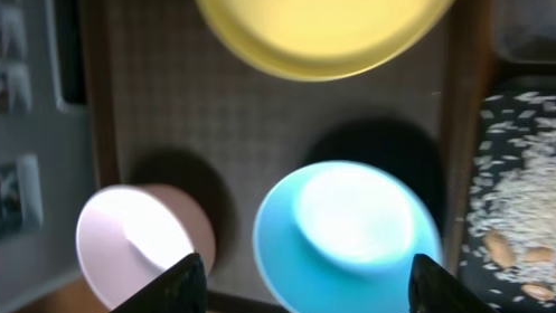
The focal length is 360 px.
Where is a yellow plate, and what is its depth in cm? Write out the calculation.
Pixel: (318, 15)
Edges: (205, 16), (441, 16)
Size in the image = 441 - 205 = 236 px
True size ≈ 15.9 cm
Depth = focal length · true size / size in the image = 360 · 15.9 / 236 = 24.3 cm
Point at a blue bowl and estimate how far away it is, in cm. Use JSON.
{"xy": [352, 304], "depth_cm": 26.0}
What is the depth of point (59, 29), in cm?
28.9
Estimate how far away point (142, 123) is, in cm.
31.5
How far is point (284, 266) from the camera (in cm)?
26.6
